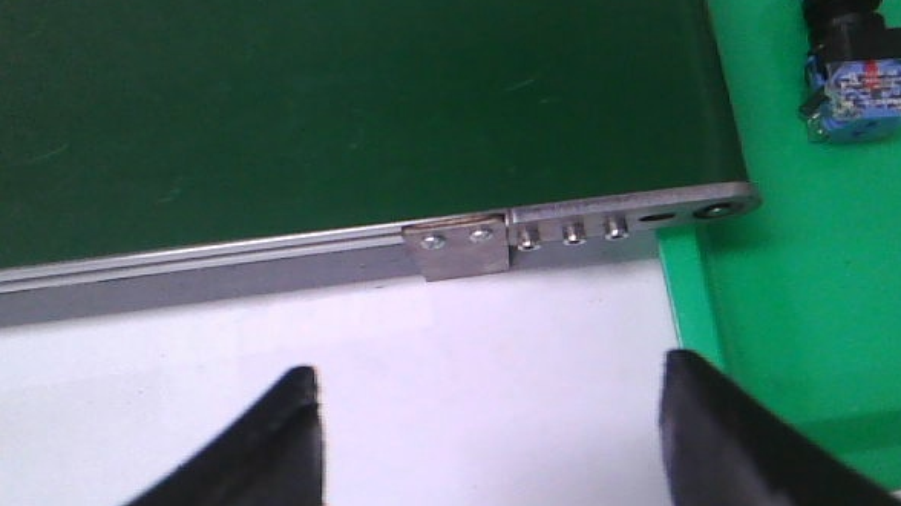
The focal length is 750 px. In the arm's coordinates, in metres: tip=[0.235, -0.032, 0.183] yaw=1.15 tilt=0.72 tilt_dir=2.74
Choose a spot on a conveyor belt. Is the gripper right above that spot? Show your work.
Conveyor belt: at (337, 60)
Spot straight below the gripper: (511, 461)
Error right in the picture ≈ -0.054 m
Error up in the picture ≈ 0.125 m
Picture right, in the arm's axes = (cos(yaw), sin(yaw)) = (cos(1.15), sin(1.15)) = (0.408, 0.913)
Picture up, in the arm's axes = (-sin(yaw), cos(yaw)) = (-0.913, 0.408)
Move = error right × picture right + error up × picture up = -0.054 × (0.408, 0.913) + 0.125 × (-0.913, 0.408) = (-0.136, 0.002) m
Goal = tip + move = (0.235, -0.032) + (-0.136, 0.002) = (0.099, -0.030) m
Length of the move = √((-0.136)² + 0.002²) = 0.136 m
Lined up (within 0.02 m)? 0.136 ≥ 0.02, so no
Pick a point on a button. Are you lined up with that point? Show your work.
Button: at (855, 42)
Spot straight below the gripper: (511, 461)
Error right in the picture ≈ 0.136 m
Error up in the picture ≈ 0.150 m
Picture right, in the arm's axes = (cos(yaw), sin(yaw)) = (cos(1.15), sin(1.15)) = (0.408, 0.913)
Picture up, in the arm's axes = (-sin(yaw), cos(yaw)) = (-0.913, 0.408)
Move = error right × picture right + error up × picture up = 0.136 × (0.408, 0.913) + 0.150 × (-0.913, 0.408) = (-0.081, 0.185) m
Goal = tip + move = (0.235, -0.032) + (-0.081, 0.185) = (0.154, 0.153) m
Length of the move = √((-0.081)² + 0.185²) = 0.202 m
Lined up (within 0.02 m)? 0.202 ≥ 0.02, so no
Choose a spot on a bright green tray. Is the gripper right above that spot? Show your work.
Bright green tray: at (796, 367)
Spot straight below the gripper: (511, 461)
Error right in the picture ≈ 0.109 m
Error up in the picture ≈ 0.033 m
Picture right, in the arm's axes = (cos(yaw), sin(yaw)) = (cos(1.15), sin(1.15)) = (0.408, 0.913)
Picture up, in the arm's axes = (-sin(yaw), cos(yaw)) = (-0.913, 0.408)
Move = error right × picture right + error up × picture up = 0.109 × (0.408, 0.913) + 0.033 × (-0.913, 0.408) = (0.014, 0.113) m
Goal = tip + move = (0.235, -0.032) + (0.014, 0.113) = (0.249, 0.081) m
Length of the move = √(0.014² + 0.113²) = 0.114 m
Lined up (within 0.02 m)? 0.114 ≥ 0.02, so no
